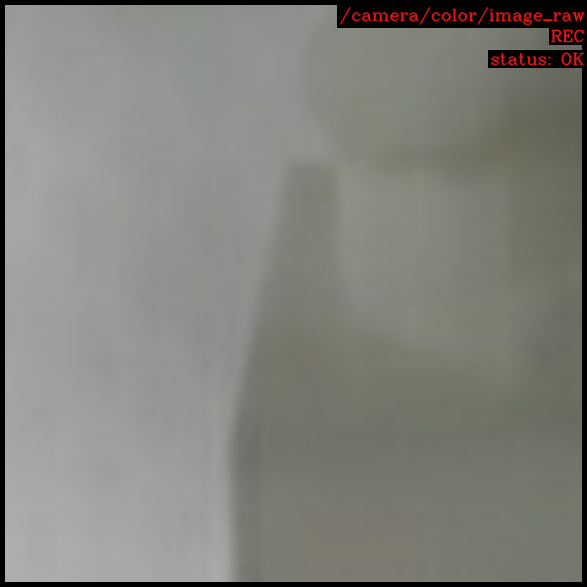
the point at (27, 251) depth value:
13.6 centimeters
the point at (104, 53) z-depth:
12.9 centimeters
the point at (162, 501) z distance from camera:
14.1 centimeters
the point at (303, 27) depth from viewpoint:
12.5 centimeters
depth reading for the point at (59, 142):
13.2 centimeters
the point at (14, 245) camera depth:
13.6 centimeters
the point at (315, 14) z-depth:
12.4 centimeters
